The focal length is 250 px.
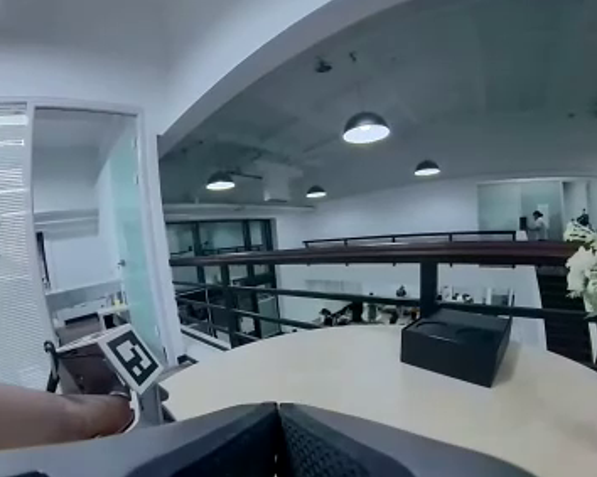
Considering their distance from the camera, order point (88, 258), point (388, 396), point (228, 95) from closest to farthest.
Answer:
point (388, 396) → point (228, 95) → point (88, 258)

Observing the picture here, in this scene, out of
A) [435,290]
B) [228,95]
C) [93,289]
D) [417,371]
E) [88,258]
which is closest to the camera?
[417,371]

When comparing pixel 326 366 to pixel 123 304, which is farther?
pixel 123 304

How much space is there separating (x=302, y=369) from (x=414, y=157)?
5.783 metres

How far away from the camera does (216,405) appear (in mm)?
397

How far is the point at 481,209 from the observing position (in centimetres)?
484.8

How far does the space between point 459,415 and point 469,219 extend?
5.823 m

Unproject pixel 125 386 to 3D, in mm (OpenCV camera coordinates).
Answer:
(-156, 128, 175)

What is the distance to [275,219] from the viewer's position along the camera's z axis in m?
6.526

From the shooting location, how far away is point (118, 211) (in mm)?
2425

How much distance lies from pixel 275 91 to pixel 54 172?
135.65 inches

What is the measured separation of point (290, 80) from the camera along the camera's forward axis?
3.413 meters

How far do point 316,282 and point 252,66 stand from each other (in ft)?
19.489

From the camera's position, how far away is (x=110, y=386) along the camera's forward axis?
0.621 feet

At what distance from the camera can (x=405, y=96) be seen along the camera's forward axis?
397.0cm

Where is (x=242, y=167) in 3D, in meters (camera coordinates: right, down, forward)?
(-1.209, -1.561, 5.509)

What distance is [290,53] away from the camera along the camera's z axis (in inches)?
54.72

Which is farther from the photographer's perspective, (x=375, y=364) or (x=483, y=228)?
(x=483, y=228)

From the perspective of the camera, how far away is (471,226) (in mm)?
4981

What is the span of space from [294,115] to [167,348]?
413.9 centimetres

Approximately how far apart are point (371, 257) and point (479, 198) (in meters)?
5.260

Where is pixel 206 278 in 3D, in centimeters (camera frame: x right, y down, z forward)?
(-210.0, 88.8, 555.5)

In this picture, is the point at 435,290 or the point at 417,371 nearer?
the point at 417,371
